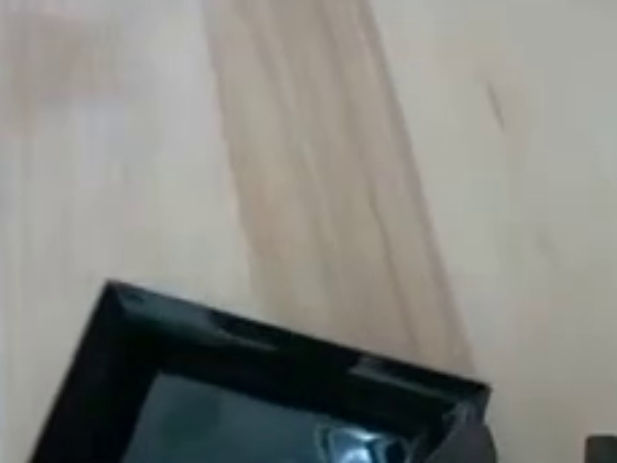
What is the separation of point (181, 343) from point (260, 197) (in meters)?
0.038

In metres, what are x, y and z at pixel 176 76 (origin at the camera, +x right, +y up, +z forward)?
(-0.027, 0.033, 0.199)

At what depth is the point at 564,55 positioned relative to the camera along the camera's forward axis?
19.9 centimetres

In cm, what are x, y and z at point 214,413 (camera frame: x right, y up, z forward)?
(-1.6, -3.3, 15.9)

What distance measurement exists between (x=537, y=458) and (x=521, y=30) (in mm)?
100

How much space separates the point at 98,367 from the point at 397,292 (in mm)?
58

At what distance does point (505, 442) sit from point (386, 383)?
0.090 ft

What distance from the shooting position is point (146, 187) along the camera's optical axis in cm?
18.8

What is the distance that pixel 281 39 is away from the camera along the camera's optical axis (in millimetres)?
203

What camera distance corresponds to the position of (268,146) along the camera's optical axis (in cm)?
19.1

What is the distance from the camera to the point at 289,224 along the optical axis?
7.21 inches

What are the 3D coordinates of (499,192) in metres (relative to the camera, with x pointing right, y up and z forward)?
(0.041, 0.008, 0.184)

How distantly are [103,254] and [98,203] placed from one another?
11mm

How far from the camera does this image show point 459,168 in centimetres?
18.7

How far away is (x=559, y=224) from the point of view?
0.180m

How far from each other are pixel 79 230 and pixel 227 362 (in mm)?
45

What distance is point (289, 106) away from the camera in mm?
195

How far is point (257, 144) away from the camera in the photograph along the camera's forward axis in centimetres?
19.1
